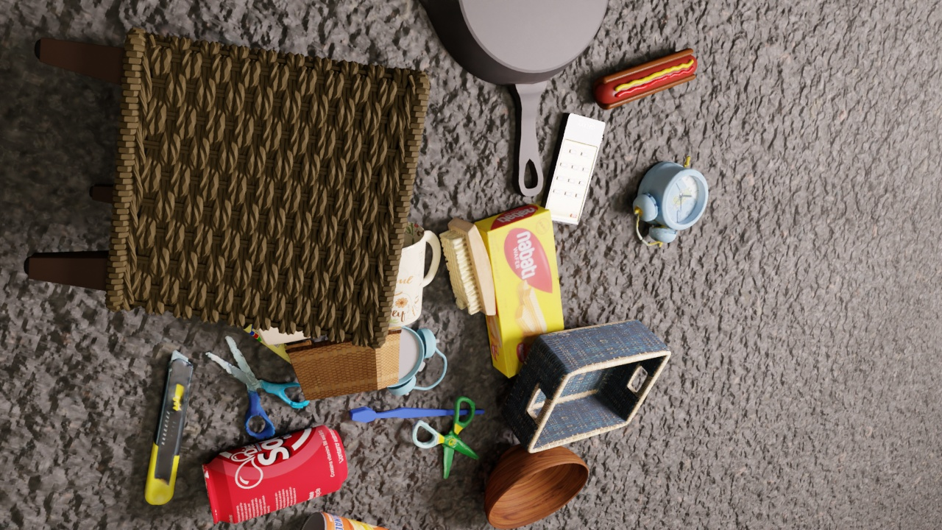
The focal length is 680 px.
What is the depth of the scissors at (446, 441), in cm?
86.3
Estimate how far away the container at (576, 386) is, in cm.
87.0
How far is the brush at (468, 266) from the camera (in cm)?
78.8
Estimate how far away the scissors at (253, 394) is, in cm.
72.6
